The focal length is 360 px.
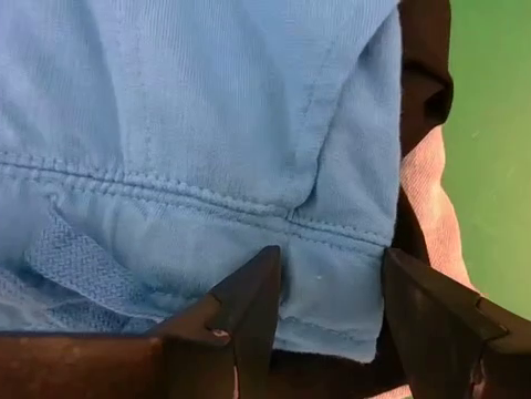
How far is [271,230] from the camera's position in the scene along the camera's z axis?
0.357 feet

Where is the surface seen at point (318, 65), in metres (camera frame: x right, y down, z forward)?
(0.016, -0.040, 0.106)

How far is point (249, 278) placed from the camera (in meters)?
0.082

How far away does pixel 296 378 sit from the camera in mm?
126

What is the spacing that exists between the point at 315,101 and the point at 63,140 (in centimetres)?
8.1

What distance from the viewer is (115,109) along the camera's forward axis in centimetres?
11.8

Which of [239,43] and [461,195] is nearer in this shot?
[239,43]

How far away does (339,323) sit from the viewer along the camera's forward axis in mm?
108

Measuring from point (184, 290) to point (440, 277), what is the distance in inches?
2.88

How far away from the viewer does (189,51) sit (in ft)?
0.381

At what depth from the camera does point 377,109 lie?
105 mm

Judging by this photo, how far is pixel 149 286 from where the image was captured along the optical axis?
0.113 metres

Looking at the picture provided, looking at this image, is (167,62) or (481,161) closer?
(167,62)

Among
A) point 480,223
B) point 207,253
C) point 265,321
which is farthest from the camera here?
point 480,223

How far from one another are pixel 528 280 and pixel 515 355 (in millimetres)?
155

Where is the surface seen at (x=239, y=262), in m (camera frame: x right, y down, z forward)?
(-0.008, 0.019, 0.109)

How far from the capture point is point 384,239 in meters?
0.104

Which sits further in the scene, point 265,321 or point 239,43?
point 239,43

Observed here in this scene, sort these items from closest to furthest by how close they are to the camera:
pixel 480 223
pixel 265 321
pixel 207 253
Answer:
pixel 265 321
pixel 207 253
pixel 480 223

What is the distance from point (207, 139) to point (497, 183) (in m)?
0.154

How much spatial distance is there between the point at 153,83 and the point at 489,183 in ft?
0.548

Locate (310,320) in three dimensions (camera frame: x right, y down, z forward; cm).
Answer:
(1.4, 3.7, 10.9)

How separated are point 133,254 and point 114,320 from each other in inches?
0.95
